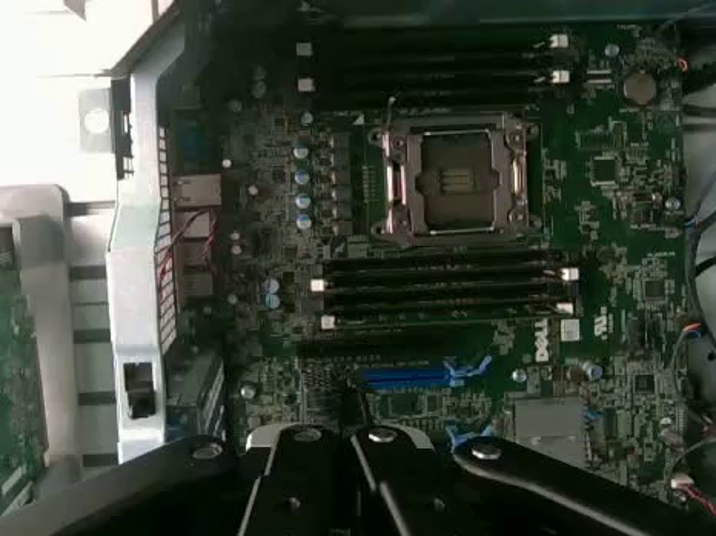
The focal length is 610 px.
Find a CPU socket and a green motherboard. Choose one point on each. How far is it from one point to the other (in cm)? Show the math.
CPU socket: pixel (455, 166), depth ≈ 36.0 cm
Green motherboard: pixel (493, 292), depth ≈ 36.1 cm
Offset across the image ≈ 7.9 cm
Depth offset = 36.1 − 36.0 = 0.1 cm
Total distance = √(offset across the image² + depth offset²) = √(7.9² + 0.1²) = 7.9 cm
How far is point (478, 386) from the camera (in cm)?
36.6
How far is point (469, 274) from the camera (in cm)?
36.1
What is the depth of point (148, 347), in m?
0.21
